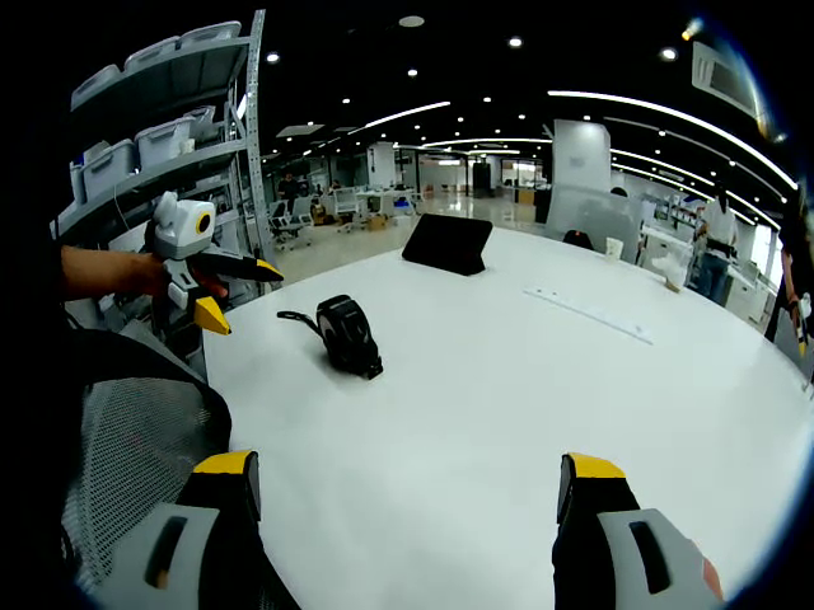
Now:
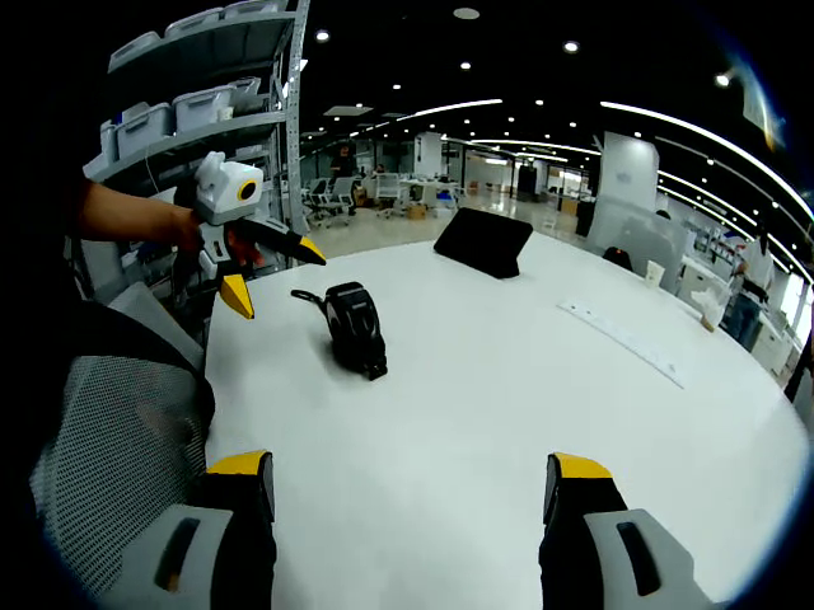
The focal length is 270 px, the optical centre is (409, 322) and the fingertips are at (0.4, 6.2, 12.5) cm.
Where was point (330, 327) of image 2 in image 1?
[323, 339]
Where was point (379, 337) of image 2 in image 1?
[371, 340]
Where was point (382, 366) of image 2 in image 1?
[378, 365]
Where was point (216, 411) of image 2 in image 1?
[233, 426]
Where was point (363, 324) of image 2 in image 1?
[357, 330]
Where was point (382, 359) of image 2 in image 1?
[377, 359]
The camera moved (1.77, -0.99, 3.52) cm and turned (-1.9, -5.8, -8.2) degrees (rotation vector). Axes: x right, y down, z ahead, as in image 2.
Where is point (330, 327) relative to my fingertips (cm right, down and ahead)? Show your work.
In image 1: (323, 339)
Lens distortion: small
With the camera's turn undone = (323, 339) rotated by (1.9, 5.8, 8.2) degrees = (351, 320)
Shift in x = 351 - 330 = 21 px
Pixels from centre = 351 - 409 = -58 px
Depth = (focal length * move right - pixels from centre * move ahead) / shift = (270 * 1.77 - (-58) * 3.52) / 21 = (477.9 - (-204.16)) / 21 = 682.06 / 21 = 32.5 cm
Right of the camera: about -9.9 cm
Down from the camera: about 0.5 cm
Offset = (right, down, depth) - fingertips = (-9.9, 0.5, 32.5) - (0.4, 6.2, 12.5) = (-10.3, -5.7, 20.0) cm
If I closed now, would that point be between the fingertips? no
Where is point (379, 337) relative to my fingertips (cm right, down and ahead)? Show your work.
In image 1: (371, 340)
Lens distortion: small
With the camera's turn undone = (371, 340) rotated by (1.9, 5.8, 8.2) degrees = (397, 327)
Shift in x = 397 - 379 = 18 px
Pixels from centre = 397 - 409 = -12 px
Depth = (focal length * move right - pixels from centre * move ahead) / shift = (270 * 1.77 - (-12) * 3.52) / 18 = (477.9 - (-42.24)) / 18 = 520.14 / 18 = 28.9 cm
Right of the camera = (x - centre x) * depth / focal length = (379 - 409) * 28.9 / 270 = -3.2 cm
Down from the camera = (y - centre y) * depth / focal length = (337 - 322) * 28.9 / 270 = 1.6 cm
Offset = (right, down, depth) - fingertips = (-3.2, 1.6, 28.9) - (0.4, 6.2, 12.5) = (-3.6, -4.6, 16.4) cm
If I closed now, would that point be between the fingertips? no
